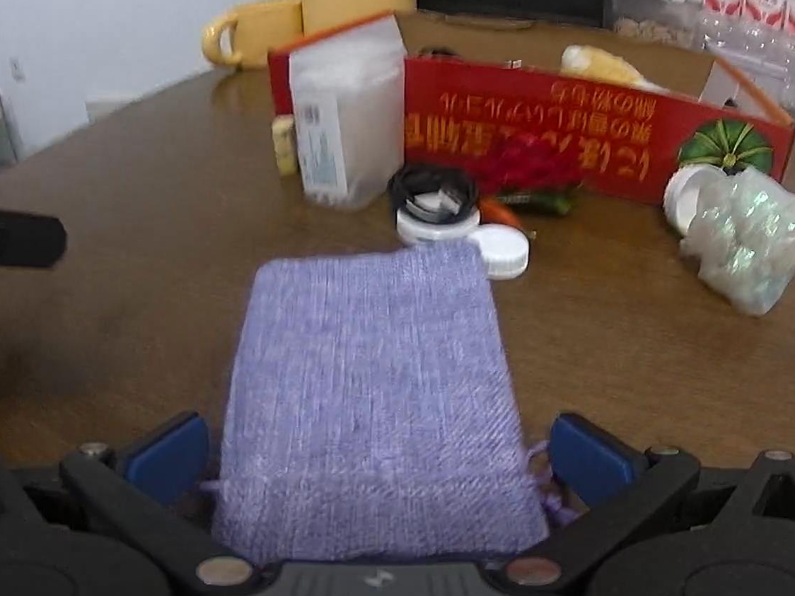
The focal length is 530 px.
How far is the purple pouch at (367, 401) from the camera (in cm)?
17.7
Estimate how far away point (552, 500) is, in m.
0.133
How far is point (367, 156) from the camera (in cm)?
26.8
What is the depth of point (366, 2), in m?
0.531
